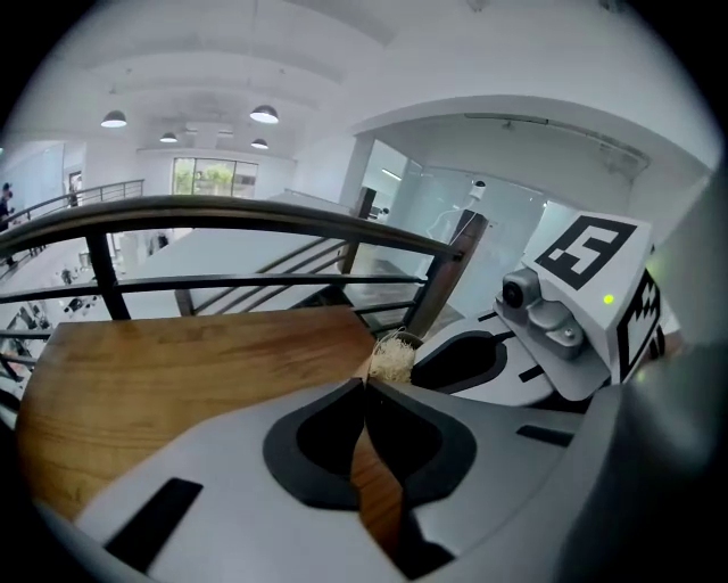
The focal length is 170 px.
**What's the spatial distance between pixel column 380, row 216 and pixel column 283, row 346 (metres)?**
3.90 meters

**Along the viewing direction, how far away is pixel column 330, row 249 (metres)?**
2.13 meters

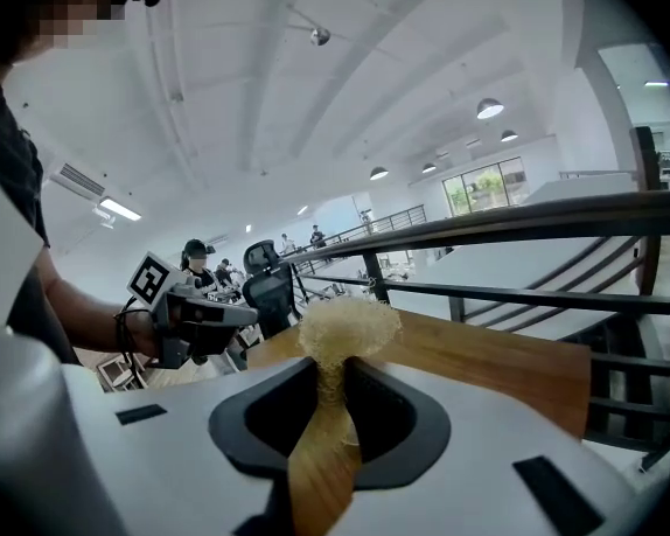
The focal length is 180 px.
**What's the spatial distance between pixel column 263, row 353 and pixel column 323, row 209 (metres)?**
5.21 meters

**Along the viewing direction, how far away is pixel column 402, row 335 (metres)?**
0.51 meters

